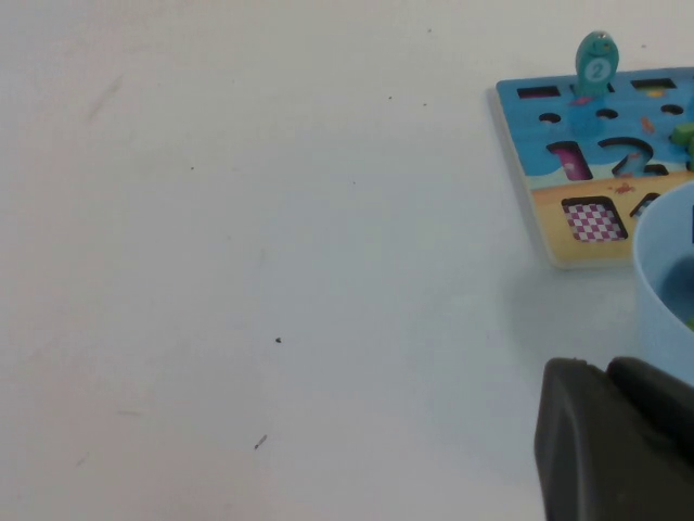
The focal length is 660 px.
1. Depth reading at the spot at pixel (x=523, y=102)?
The depth is 18.0 inches.
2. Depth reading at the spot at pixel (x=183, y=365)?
The depth is 12.7 inches.
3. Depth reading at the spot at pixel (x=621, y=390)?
The depth is 4.1 inches.
